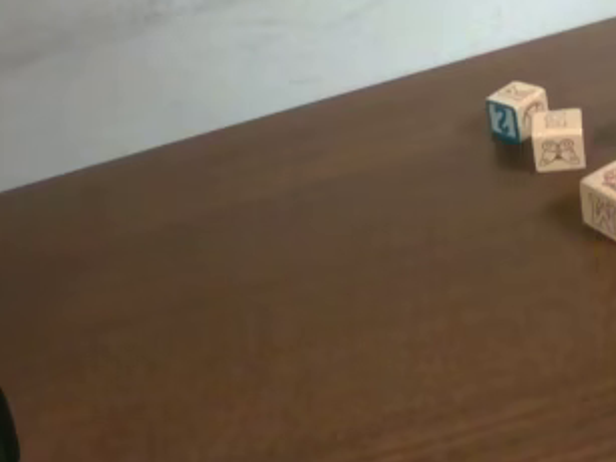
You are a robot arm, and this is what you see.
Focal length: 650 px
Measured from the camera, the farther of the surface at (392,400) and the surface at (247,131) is the surface at (247,131).
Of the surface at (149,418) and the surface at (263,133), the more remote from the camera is the surface at (263,133).
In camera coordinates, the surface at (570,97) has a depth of 483 millimeters.
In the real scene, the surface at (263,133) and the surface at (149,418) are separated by 311 millimeters, point to point.
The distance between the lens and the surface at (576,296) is 323 millimeters.
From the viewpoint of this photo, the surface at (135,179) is 596 millimeters away.
